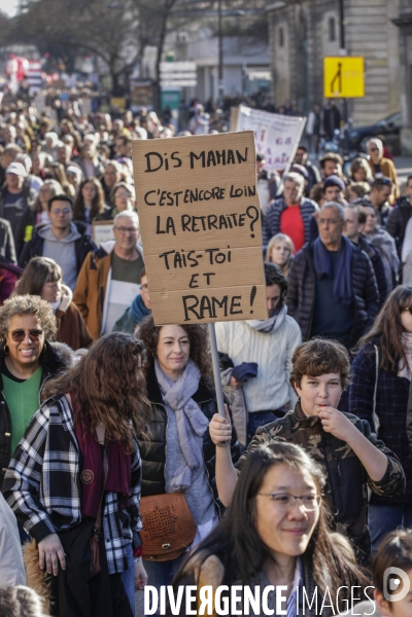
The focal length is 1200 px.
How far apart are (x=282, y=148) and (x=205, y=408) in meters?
9.57

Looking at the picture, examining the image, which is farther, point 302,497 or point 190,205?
point 190,205

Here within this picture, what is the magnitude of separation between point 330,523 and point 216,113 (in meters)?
36.6

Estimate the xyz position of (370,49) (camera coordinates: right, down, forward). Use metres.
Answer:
(7.47, -11.77, 54.44)

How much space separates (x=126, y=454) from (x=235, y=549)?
141 centimetres

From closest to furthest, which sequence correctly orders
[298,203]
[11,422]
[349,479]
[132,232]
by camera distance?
[349,479]
[11,422]
[132,232]
[298,203]

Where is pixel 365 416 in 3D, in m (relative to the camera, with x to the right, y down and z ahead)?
(0.72, 0.49, 5.41)

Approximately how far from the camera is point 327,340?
176 inches

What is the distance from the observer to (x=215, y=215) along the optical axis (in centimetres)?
443

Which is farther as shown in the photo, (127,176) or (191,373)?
(127,176)

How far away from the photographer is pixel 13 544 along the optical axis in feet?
12.3

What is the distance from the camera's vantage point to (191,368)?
5.18m

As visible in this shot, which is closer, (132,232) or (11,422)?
(11,422)

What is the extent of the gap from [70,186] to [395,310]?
769 centimetres

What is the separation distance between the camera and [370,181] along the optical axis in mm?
13398

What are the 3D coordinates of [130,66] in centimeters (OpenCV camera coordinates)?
(-397, -1271, 6278)

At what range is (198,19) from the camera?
6631 cm

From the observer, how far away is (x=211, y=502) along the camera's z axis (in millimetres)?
5086

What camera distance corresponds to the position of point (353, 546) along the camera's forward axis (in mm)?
4043

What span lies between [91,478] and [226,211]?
1095 mm

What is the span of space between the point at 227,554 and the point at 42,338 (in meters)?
2.30

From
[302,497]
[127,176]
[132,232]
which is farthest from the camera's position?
[127,176]

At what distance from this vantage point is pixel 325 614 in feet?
10.3
